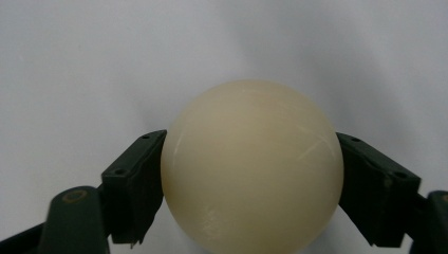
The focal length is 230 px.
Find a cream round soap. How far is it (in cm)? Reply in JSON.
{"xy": [253, 166], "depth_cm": 7.2}
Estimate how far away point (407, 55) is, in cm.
11.3
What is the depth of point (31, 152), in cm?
11.3
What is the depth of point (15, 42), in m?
0.11
